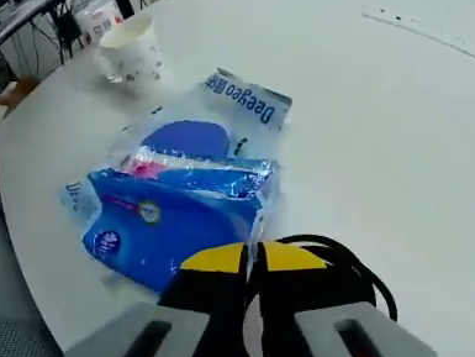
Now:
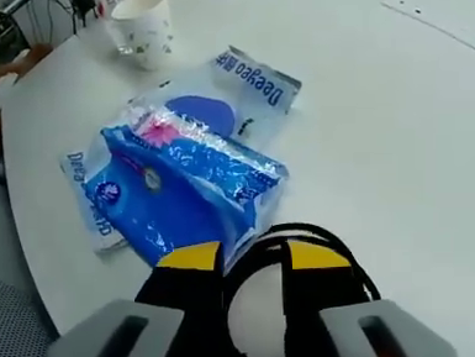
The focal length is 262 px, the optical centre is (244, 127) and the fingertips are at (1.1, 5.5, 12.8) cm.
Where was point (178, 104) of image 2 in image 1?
[172, 129]
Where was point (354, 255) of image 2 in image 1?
[362, 261]
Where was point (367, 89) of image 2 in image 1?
[355, 99]
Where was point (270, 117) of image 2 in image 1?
[264, 135]
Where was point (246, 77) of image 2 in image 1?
[237, 98]
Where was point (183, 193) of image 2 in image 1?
[187, 212]
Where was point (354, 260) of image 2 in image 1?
[362, 265]
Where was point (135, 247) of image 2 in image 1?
[137, 280]
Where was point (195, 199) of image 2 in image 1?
[201, 215]
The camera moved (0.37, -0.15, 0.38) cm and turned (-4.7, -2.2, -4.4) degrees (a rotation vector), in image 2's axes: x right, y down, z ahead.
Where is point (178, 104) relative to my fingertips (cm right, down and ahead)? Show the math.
Match in image 1: (172, 129)
Lens distortion: small
With the camera's turn undone = (172, 129) rotated by (4.7, 2.2, 4.4) degrees = (183, 102)
Disparity in x = 183 − 178 = 5 px, too small to triangulate
Depth ≈ 24.2 cm
Right of the camera ≈ -6.3 cm
Down from the camera ≈ -2.1 cm
Offset = (right, down, depth) − fingertips = (-6.3, -2.1, 24.2) − (1.1, 5.5, 12.8) = (-7.4, -7.6, 11.4) cm
Between the fingers? no
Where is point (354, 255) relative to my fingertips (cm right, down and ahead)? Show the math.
Match in image 1: (362, 261)
Lens distortion: too large to triangulate
Depth ≈ 15.1 cm
Right of the camera ≈ 7.5 cm
Down from the camera ≈ 8.7 cm
Offset = (right, down, depth) − fingertips = (7.5, 8.7, 15.1) − (1.1, 5.5, 12.8) = (6.4, 3.2, 2.3) cm
Between the fingers? no
